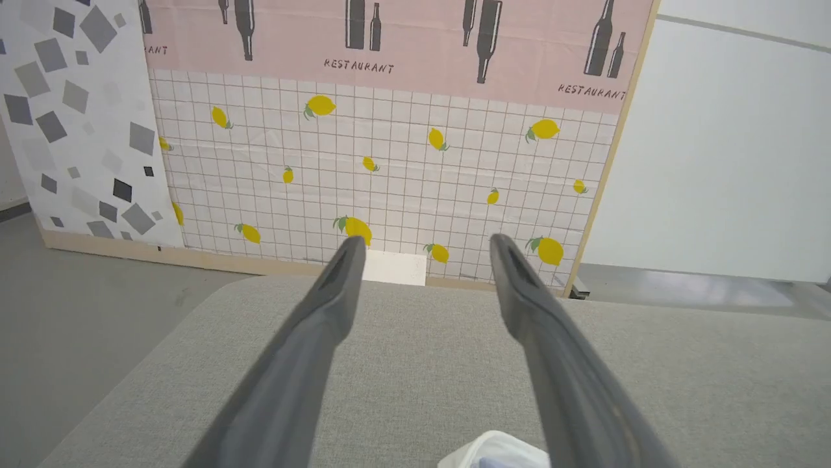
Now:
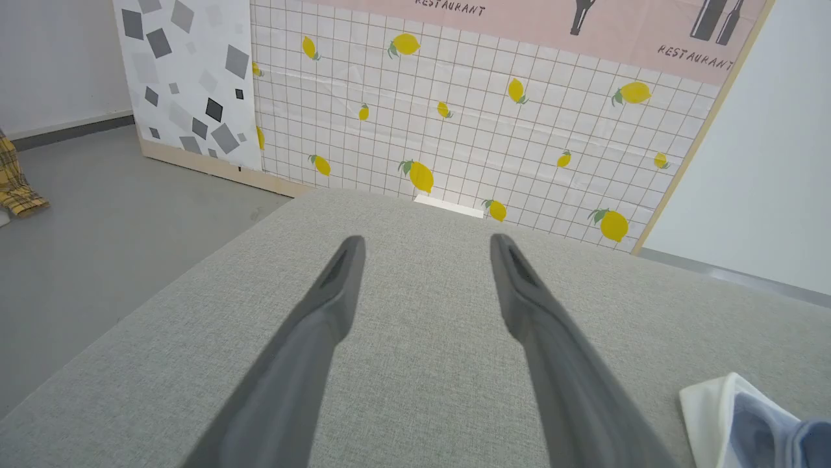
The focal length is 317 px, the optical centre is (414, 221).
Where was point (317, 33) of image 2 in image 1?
[226, 102]
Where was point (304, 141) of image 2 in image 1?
[228, 211]
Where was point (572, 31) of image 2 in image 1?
[479, 80]
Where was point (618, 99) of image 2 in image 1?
[531, 136]
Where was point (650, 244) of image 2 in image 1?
[586, 260]
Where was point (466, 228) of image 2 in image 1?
[396, 308]
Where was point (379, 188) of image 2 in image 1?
[316, 248]
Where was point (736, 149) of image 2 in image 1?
[643, 163]
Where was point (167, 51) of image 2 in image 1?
[62, 134]
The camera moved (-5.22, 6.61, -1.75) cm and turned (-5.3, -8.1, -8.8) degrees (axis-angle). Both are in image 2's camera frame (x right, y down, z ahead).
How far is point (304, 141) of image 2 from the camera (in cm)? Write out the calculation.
Same point in image 1: (228, 211)
Lens distortion: small
Without the rotation = (228, 211) rotated by (5.3, 8.1, 8.8) degrees = (288, 160)
Disparity in y = 160 - 141 = 19 px
Pixels from centre = 160 - 221 = -61 px
Depth = (focal length * move down - pixels from centre * move ahead) / disparity = (317 * 6.61 - (-61) * (-1.75)) / 19 = (2095.37 - 106.75) / 19 = 1988.62 / 19 = 104.7 cm
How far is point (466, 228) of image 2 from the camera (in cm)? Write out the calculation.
Same point in image 1: (396, 308)
Lens distortion: small
Without the rotation = (396, 308) rotated by (5.3, 8.1, 8.8) degrees = (430, 277)
Disparity in y = 277 - 228 = 49 px
Pixels from centre = 277 - 221 = 56 px
Depth = (focal length * move down - pixels from centre * move ahead) / disparity = (317 * 6.61 - 56 * (-1.75)) / 49 = (2095.37 - (-98)) / 49 = 2193.37 / 49 = 44.8 cm
